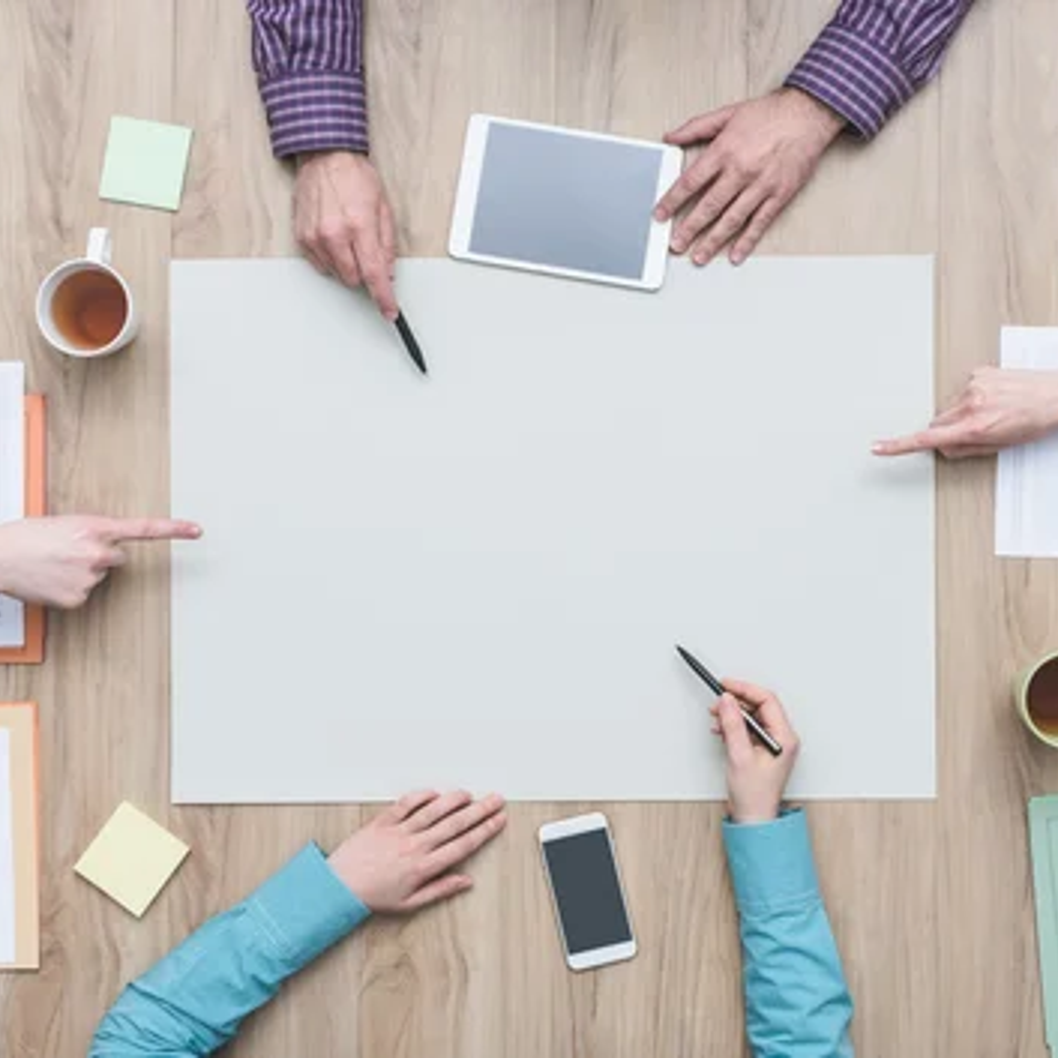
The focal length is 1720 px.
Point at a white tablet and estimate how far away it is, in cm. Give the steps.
Position in the image: (561, 202)
Edge pixels: (463, 184), (666, 226)
Size in pixels = √((666 - 463)² + (226 - 184)²) = 207 px
Actual size ≈ 19.3 cm
Depth = focal length × actual size / size in pixels = 1720 × 19.3 / 207 = 160.4 cm
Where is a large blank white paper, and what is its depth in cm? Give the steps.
Position in the image: (549, 529)
Edge pixels: (178, 552), (933, 511)
Size in pixels = √((933 - 178)² + (552 - 511)²) = 756 px
Actual size ≈ 70.3 cm
Depth = focal length × actual size / size in pixels = 1720 × 70.3 / 756 = 159.9 cm
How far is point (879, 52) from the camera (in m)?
1.557
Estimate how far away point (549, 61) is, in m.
1.605
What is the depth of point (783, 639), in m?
1.597
